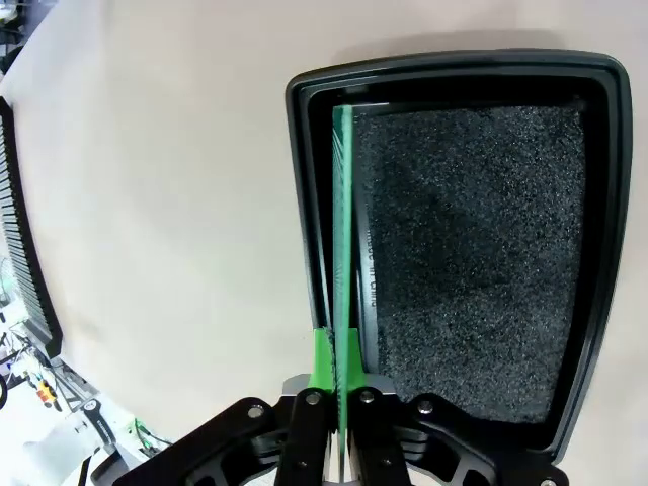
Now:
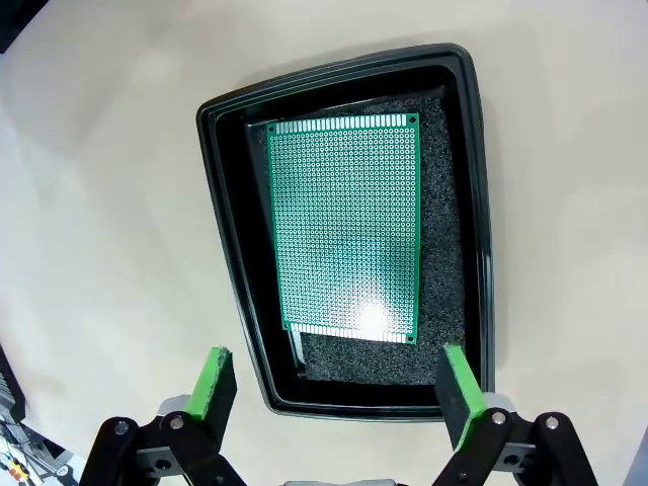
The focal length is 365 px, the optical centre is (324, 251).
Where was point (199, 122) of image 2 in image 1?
[289, 96]
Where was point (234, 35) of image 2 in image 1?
out of view
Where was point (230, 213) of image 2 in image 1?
[317, 209]
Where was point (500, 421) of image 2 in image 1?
on the gripper
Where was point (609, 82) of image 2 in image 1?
out of view
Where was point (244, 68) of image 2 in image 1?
[344, 35]
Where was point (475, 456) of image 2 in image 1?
on the gripper
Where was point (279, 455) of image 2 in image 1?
hidden
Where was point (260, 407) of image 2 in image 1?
hidden
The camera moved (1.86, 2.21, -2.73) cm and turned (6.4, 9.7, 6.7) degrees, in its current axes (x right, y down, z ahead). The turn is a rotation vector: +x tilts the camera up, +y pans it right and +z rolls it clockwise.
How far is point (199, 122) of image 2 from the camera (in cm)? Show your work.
In image 1: (289, 96)
Lens distortion: too large to triangulate
Depth ≈ 17.8 cm
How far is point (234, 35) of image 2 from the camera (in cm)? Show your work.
In image 1: out of view, so can't triangulate
Depth ≈ 19.1 cm
